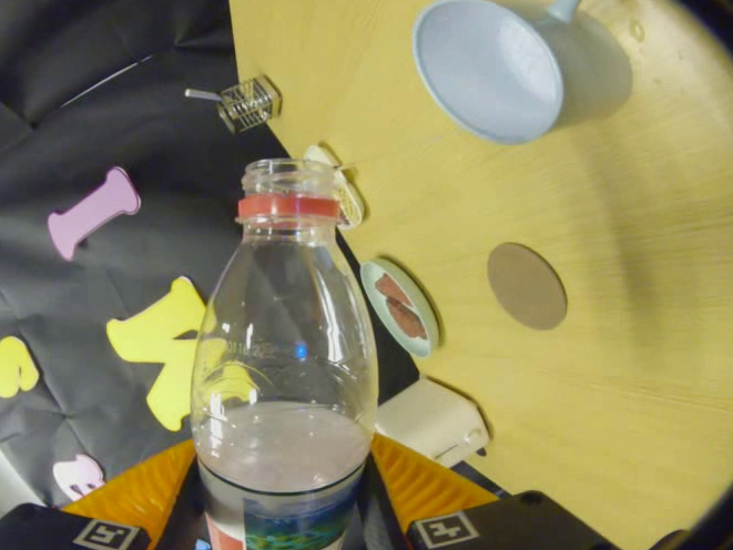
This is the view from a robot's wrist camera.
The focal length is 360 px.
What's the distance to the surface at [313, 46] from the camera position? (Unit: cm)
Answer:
37.9
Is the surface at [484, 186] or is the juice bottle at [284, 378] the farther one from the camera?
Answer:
surface at [484, 186]
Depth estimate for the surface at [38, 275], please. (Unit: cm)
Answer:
69.7
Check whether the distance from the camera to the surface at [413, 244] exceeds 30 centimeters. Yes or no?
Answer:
yes
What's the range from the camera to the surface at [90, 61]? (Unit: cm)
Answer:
62.9
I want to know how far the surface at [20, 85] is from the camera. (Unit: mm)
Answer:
517
